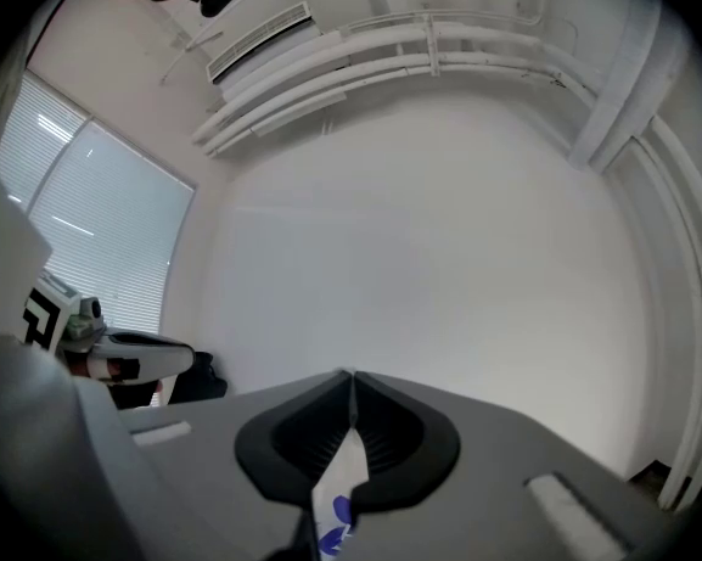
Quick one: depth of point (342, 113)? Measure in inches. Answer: Roughly 48.6 in
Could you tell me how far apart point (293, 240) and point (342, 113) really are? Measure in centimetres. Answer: Roughly 121.5 cm
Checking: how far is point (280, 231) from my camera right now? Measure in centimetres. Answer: Roughly 106.0 cm
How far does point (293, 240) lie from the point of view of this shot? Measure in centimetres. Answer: Roughly 99.9 cm
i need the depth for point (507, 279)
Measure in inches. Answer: Roughly 22.7 in
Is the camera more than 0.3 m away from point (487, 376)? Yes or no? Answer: Yes
